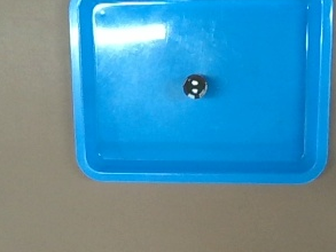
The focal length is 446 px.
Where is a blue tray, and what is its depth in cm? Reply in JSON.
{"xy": [109, 78], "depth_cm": 60.6}
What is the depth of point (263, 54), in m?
0.587
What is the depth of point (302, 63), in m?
0.585
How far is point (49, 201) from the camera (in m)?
0.641
